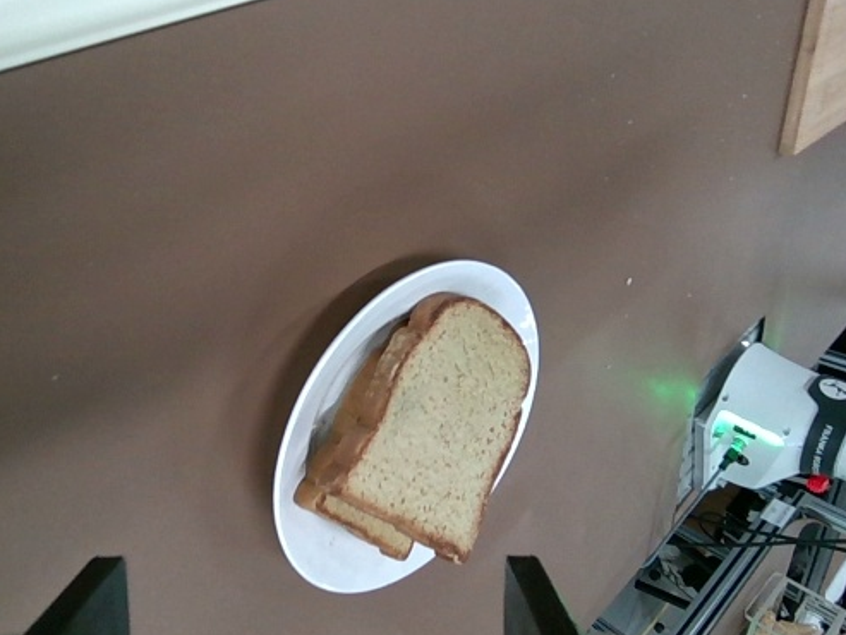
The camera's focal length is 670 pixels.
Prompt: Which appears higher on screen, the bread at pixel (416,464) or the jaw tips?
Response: The bread at pixel (416,464) is higher in the photo.

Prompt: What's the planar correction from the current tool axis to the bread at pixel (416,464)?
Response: Move 42 mm right and 35 mm down.

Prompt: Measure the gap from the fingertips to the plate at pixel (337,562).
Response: roughly 261 mm

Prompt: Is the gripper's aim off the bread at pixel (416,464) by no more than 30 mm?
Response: No

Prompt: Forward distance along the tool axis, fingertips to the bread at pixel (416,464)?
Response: The bread at pixel (416,464): 205 mm.

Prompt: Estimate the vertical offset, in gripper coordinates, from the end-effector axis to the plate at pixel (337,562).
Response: Move 108 mm down.

